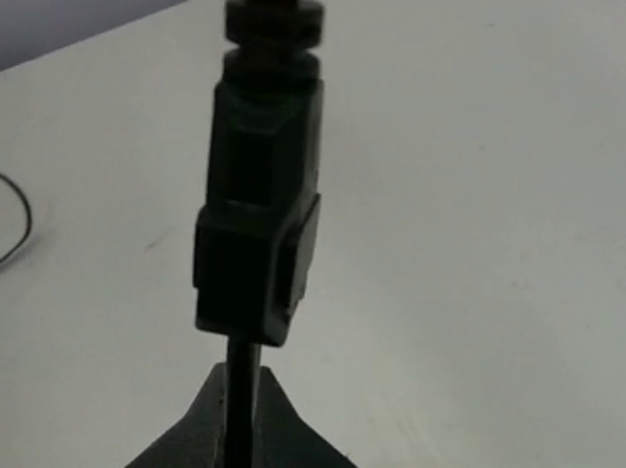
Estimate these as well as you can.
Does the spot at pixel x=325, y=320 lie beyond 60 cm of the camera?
no
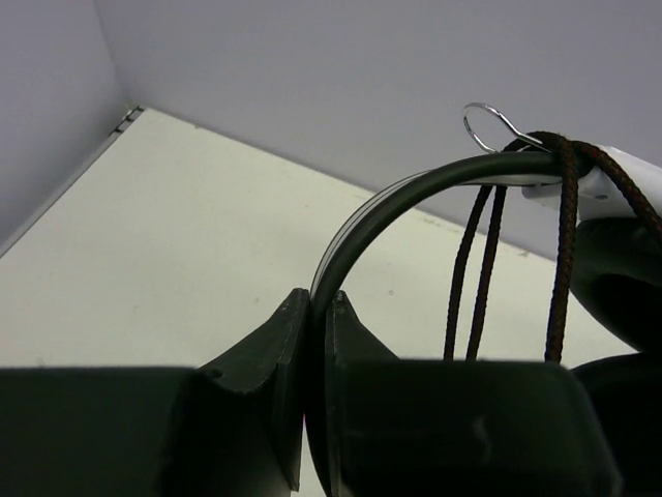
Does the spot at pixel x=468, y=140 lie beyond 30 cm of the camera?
yes
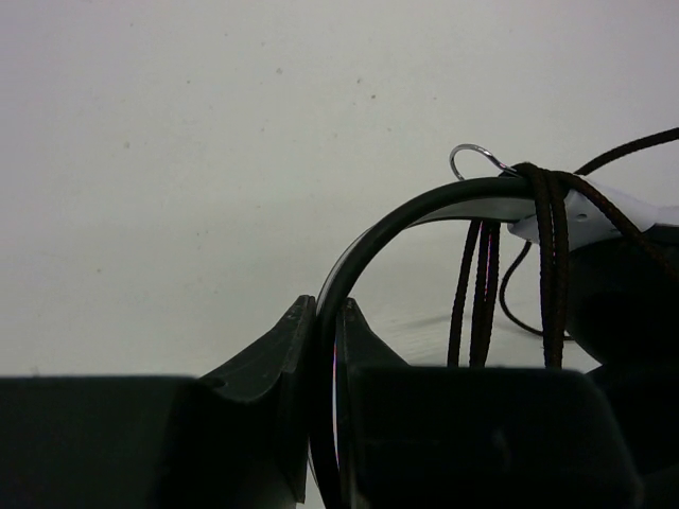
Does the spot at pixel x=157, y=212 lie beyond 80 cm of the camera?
no
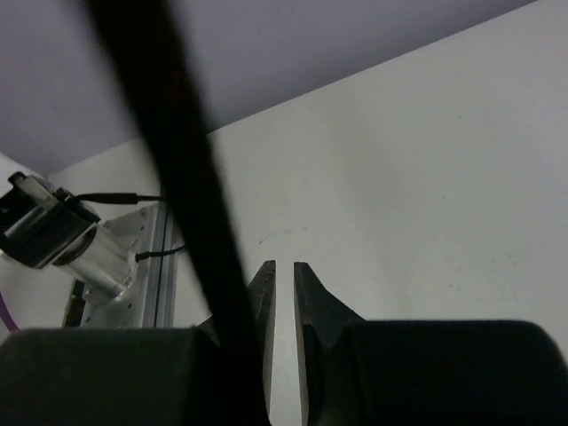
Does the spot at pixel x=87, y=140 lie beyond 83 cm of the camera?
no
